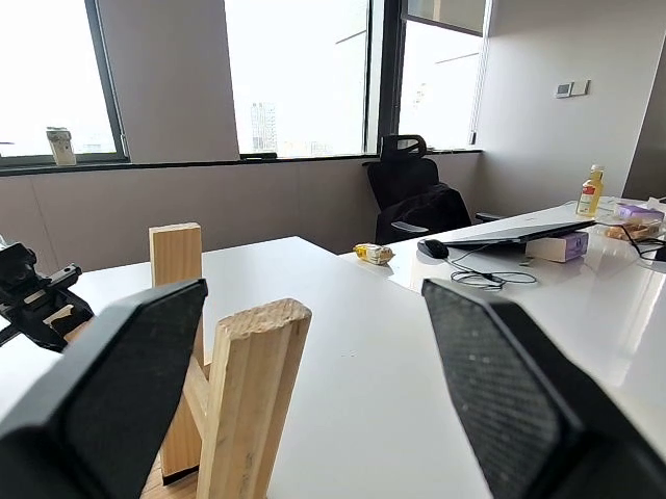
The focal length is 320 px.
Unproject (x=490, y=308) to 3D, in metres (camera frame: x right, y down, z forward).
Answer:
(0.038, 0.009, 0.071)

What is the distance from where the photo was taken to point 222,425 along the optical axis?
13.4 centimetres

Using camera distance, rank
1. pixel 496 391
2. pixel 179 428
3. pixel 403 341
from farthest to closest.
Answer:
pixel 403 341 > pixel 179 428 > pixel 496 391

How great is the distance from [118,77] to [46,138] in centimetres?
37.8

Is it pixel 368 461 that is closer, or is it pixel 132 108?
pixel 368 461

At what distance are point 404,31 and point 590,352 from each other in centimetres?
199.5

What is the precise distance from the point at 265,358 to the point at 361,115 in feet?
6.846

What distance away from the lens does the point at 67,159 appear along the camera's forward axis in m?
1.197

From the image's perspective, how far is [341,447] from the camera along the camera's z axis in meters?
0.323

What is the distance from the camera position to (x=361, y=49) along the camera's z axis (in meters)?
1.819

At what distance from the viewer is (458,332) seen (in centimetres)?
8.1

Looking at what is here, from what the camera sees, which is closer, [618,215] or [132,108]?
[618,215]

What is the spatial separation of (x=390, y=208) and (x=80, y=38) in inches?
57.72

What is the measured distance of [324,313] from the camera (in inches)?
22.54

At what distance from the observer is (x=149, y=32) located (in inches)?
46.65

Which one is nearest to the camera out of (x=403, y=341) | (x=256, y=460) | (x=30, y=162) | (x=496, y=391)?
(x=496, y=391)

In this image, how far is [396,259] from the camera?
82.2 centimetres

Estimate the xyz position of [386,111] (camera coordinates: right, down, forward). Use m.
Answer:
(0.388, -0.949, 1.909)

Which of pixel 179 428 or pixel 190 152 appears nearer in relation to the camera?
pixel 179 428

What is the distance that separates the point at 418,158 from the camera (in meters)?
1.798

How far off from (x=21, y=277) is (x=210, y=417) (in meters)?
0.294

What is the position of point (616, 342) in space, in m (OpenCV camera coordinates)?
(0.452, 0.113, 0.483)

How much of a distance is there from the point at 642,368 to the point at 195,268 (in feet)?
1.912
